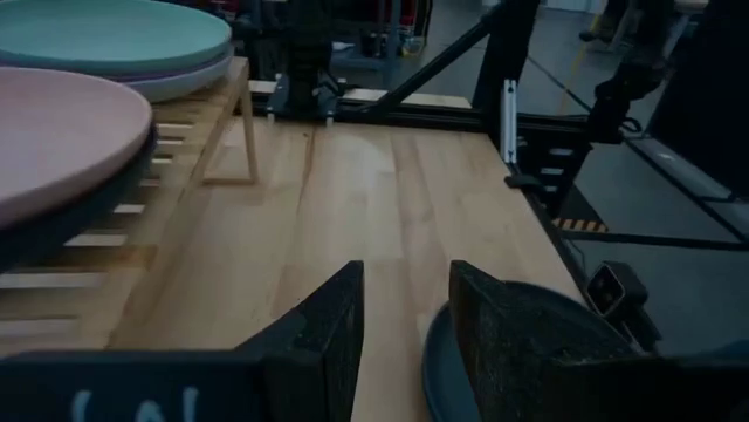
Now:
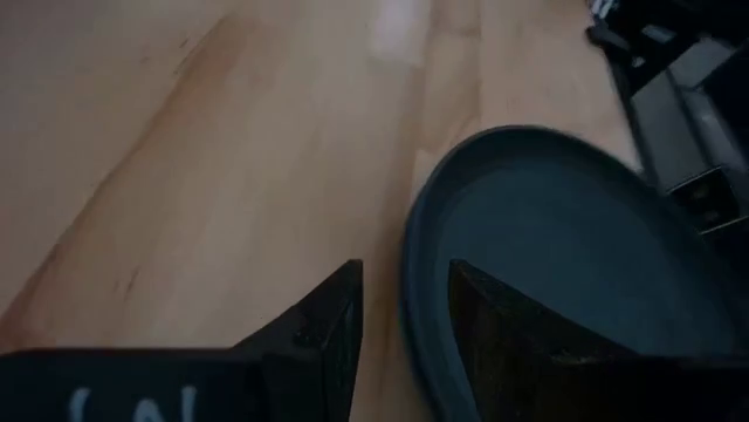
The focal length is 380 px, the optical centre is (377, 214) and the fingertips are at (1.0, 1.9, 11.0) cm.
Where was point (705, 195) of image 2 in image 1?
[602, 284]
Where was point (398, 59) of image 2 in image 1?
[388, 258]
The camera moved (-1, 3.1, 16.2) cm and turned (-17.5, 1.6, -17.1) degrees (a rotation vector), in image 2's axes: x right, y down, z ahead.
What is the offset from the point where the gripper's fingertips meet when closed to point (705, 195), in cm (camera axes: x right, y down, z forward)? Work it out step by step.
Same point in image 1: (602, 284)
Lens distortion: small
With the camera's turn undone = (602, 284) rotated by (17.5, -1.6, 17.1) degrees = (569, 227)
Shift in x = 569 − 705 = -136 px
Pixels from centre = 569 − 377 = 192 px
Depth = (focal length × move right − pixels from centre × move ahead) / shift = (380 × (-1) − 192 × 16.2) / (-136) = (-380 − 3110.4) / (-136) = -3490.4 / (-136) = 25.7 cm
Right of the camera ≈ 22.5 cm
Down from the camera ≈ -1.3 cm
From the fingertips = (right, down, depth) − fingertips = (22.5, -1.3, 25.7) − (1.0, 1.9, 11.0) = (21.5, -3.2, 14.7) cm
If I closed now, would that point be between the fingertips? no
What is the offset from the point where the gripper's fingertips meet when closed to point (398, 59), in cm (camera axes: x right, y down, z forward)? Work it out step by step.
Same point in image 1: (388, 258)
Lens distortion: small
With the camera's turn undone = (388, 258) rotated by (17.5, -1.6, 17.1) degrees = (381, 142)
Shift in y = 142 − 59 = 83 px
Pixels from centre = 142 − 214 = -72 px
Depth = (focal length × move down − pixels from centre × move ahead) / shift = (380 × 3.1 − (-72) × 16.2) / 83 = (1178 − (-1166.4)) / 83 = 2344.4 / 83 = 28.2 cm
Right of the camera = (x − centre x) × depth / focal length = (398 − 377) × 28.2 / 380 = 1.6 cm
Down from the camera = (y − centre y) × depth / focal length = (59 − 214) × 28.2 / 380 = -11.5 cm
From the fingertips = (right, down, depth) − fingertips = (1.6, -11.5, 28.2) − (1.0, 1.9, 11.0) = (0.6, -13.4, 17.2) cm
If I closed now, would that point be between the fingertips? no
